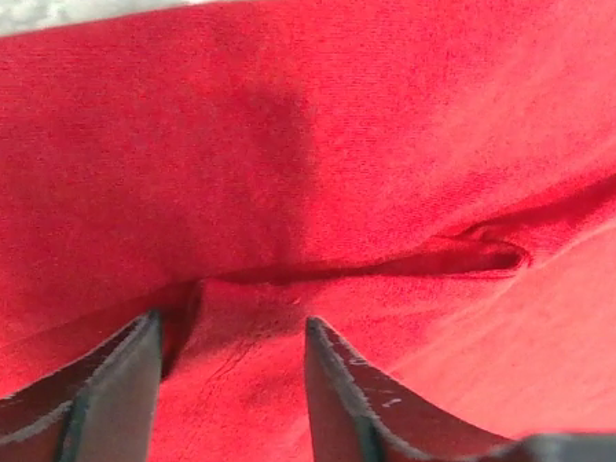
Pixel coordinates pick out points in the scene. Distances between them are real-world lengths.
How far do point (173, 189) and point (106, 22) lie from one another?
38mm

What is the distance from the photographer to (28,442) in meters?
0.059

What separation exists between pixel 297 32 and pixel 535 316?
0.175m

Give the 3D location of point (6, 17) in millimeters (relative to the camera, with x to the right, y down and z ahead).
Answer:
(-57, -41, 99)

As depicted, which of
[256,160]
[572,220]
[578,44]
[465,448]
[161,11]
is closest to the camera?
[465,448]

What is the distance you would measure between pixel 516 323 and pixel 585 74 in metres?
0.108

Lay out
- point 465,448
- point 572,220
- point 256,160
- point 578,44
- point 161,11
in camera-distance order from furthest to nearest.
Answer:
point 572,220 > point 578,44 > point 256,160 > point 161,11 > point 465,448

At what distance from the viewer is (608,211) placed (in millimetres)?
194

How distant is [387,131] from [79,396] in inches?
3.86

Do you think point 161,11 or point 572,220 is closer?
point 161,11

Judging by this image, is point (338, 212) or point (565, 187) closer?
point (338, 212)

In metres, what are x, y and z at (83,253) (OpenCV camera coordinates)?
(-0.053, 0.005, 0.122)

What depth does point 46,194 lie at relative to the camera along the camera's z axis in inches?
4.38

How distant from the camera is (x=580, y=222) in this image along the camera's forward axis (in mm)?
190

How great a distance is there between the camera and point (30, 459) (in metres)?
0.059

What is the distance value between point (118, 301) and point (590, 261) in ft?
0.644

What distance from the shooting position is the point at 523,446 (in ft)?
0.115

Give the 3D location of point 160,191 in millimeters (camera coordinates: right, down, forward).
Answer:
(-34, -9, 123)

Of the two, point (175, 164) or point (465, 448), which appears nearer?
point (465, 448)

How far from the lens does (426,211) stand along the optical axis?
16.6cm

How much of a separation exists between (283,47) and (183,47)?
23 millimetres

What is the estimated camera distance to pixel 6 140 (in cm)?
10.3

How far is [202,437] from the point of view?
17.7 cm
